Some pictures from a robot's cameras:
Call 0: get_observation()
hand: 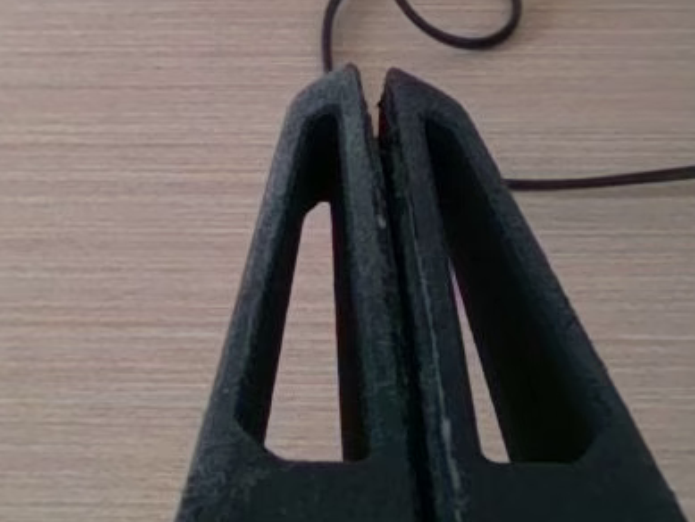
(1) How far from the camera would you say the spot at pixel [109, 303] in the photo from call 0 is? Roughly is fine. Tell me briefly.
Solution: Looks like 33 cm.
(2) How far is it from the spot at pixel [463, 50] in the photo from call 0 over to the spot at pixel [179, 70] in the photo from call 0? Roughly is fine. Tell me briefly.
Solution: Straight line: 10 cm.
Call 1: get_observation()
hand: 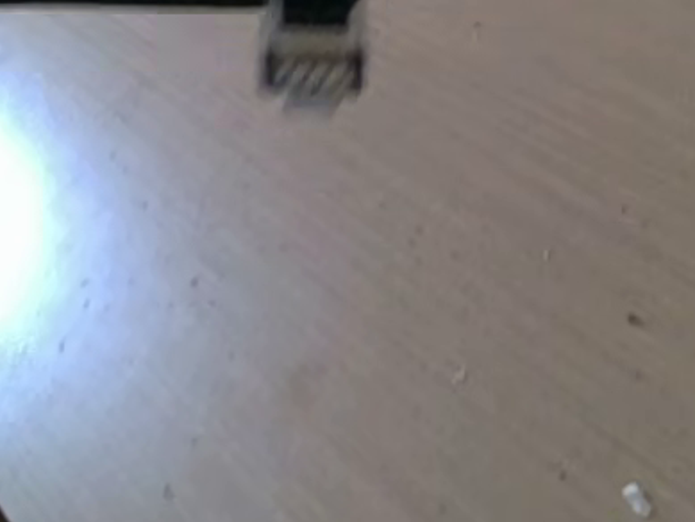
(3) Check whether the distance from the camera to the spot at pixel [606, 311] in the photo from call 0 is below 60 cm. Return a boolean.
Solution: True
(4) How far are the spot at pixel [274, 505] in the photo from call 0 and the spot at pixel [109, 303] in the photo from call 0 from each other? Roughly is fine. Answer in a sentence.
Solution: They're about 26 cm apart.
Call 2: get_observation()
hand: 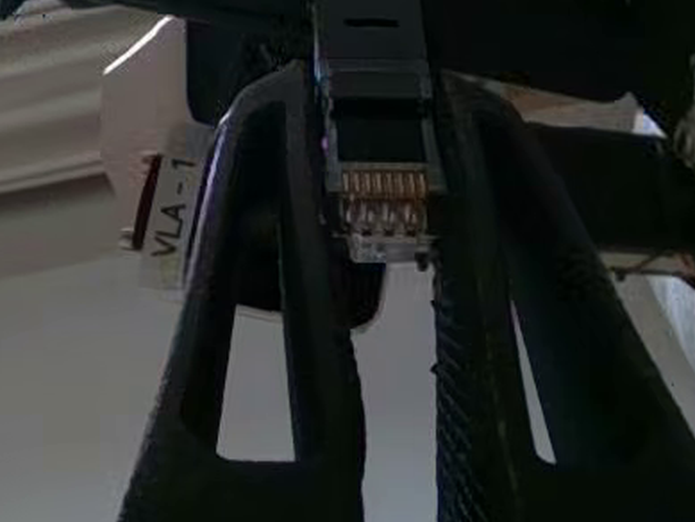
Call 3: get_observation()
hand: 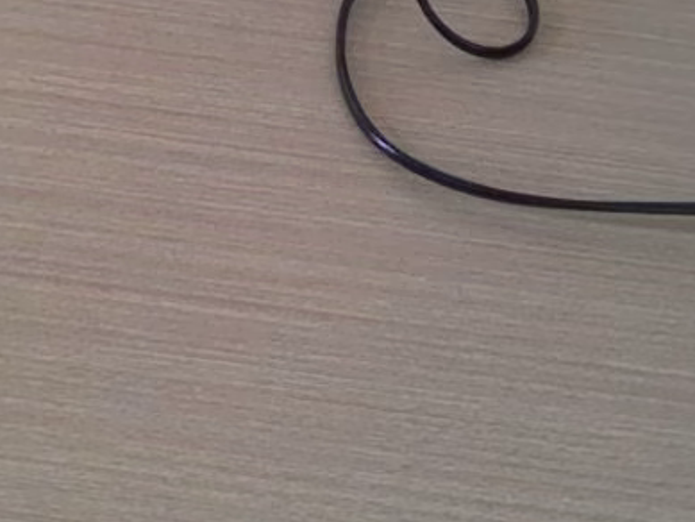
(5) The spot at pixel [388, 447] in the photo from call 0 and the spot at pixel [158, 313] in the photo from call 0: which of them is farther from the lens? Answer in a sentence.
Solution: That would be the spot at pixel [158, 313] in the photo from call 0.
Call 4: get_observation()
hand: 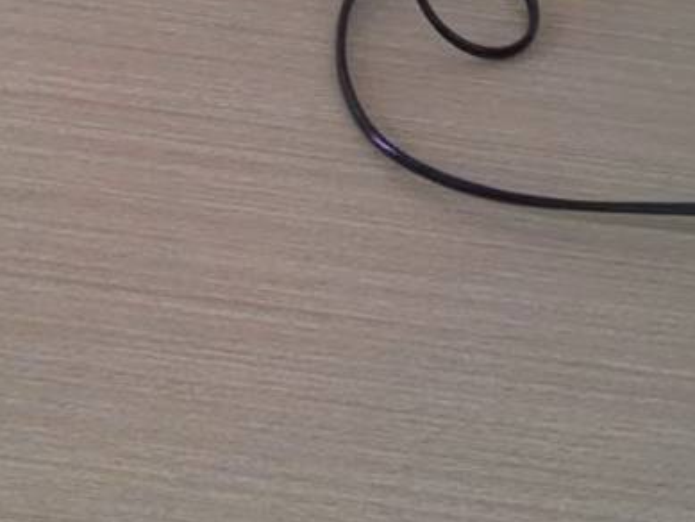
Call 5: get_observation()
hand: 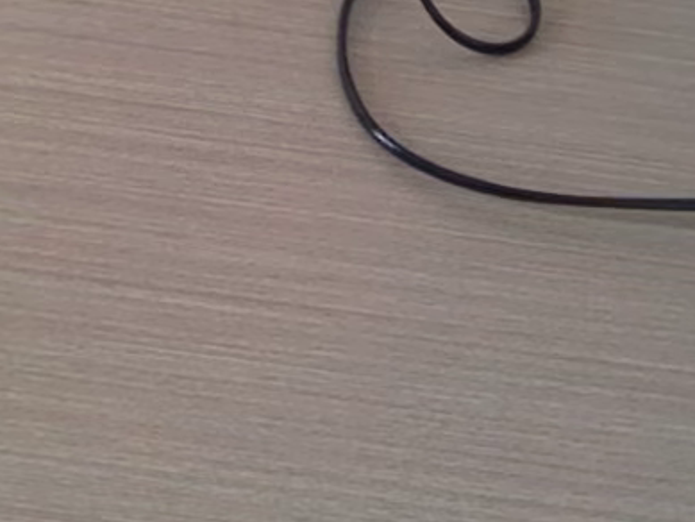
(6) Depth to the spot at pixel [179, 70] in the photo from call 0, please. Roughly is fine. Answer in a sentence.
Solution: I'd say 39 cm.
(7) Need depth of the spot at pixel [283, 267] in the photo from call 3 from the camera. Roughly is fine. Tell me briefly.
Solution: Depth: 34 cm.
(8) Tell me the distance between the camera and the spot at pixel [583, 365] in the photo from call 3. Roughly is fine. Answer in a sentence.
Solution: I'd say 33 cm.
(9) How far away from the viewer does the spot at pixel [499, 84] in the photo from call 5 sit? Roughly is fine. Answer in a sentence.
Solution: That's 39 cm.
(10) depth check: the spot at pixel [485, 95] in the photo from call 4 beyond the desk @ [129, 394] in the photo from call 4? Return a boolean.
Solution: True
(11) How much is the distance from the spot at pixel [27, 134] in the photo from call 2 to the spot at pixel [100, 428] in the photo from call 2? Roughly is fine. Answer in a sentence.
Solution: I'd say 86 cm.
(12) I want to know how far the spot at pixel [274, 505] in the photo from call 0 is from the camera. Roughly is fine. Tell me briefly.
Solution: About 8 cm from the camera.
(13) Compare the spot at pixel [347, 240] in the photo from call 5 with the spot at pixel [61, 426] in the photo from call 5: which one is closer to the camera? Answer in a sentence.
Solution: The spot at pixel [61, 426] in the photo from call 5 is nearer.
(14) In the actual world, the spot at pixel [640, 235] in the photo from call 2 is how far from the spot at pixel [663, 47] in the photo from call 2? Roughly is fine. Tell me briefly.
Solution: About 50 cm, straight-line.
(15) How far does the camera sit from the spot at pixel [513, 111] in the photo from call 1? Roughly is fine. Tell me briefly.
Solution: Roughly 48 cm.
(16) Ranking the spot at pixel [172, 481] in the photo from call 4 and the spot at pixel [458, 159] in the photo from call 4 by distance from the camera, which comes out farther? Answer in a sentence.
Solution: It would be the spot at pixel [458, 159] in the photo from call 4.
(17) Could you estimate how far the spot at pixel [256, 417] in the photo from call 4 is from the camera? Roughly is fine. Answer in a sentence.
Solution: The spot at pixel [256, 417] in the photo from call 4 sits about 31 cm away.
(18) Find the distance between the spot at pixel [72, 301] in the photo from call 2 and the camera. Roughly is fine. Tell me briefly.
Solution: Somewhere near 325 cm.
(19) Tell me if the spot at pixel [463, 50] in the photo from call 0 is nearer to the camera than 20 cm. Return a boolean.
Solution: False
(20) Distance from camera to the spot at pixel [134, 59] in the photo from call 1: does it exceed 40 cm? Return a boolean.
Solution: True
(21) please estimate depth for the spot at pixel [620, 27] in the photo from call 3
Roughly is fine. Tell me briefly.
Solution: Roughly 42 cm from the viewpoint.
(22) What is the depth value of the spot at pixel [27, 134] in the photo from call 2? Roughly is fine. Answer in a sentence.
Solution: The camera is 314 cm from the spot at pixel [27, 134] in the photo from call 2.
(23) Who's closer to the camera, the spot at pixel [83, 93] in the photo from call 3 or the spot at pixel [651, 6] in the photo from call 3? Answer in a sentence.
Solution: The spot at pixel [83, 93] in the photo from call 3 is nearer the lens.
